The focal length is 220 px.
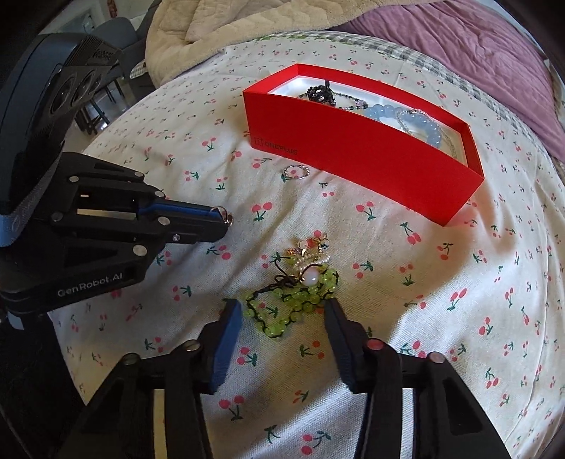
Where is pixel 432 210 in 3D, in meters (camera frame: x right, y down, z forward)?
(0.108, -0.028, 0.130)

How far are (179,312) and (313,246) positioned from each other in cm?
9.2

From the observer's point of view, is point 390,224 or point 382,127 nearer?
point 382,127

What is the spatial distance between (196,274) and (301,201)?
8.5 centimetres

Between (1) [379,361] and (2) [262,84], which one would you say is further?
(2) [262,84]

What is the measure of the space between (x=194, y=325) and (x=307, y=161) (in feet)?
0.46

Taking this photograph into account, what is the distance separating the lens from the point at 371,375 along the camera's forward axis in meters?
0.06

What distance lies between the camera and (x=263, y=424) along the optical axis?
8.2 centimetres

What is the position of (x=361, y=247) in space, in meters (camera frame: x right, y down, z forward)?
(0.049, -0.001, 0.131)

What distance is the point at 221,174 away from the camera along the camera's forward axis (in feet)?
0.54

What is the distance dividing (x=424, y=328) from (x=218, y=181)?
176 mm

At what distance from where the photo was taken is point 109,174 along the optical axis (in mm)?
103

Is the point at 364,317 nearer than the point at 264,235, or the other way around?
the point at 364,317

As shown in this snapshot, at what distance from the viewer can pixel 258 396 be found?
0.09 metres

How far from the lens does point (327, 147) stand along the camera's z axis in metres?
0.14

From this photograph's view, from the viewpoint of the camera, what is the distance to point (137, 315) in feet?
0.38

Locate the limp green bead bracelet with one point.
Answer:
[292, 300]

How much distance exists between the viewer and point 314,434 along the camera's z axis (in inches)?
3.20
